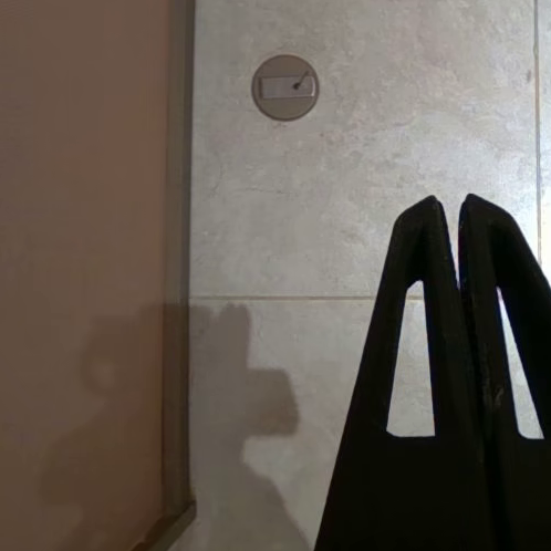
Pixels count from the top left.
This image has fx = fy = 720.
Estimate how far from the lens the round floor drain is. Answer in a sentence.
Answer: Looking through the camera, the round floor drain is about 0.630 metres away.
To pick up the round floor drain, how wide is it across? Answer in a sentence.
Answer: The real-world width of the round floor drain is close to 0.057 metres.
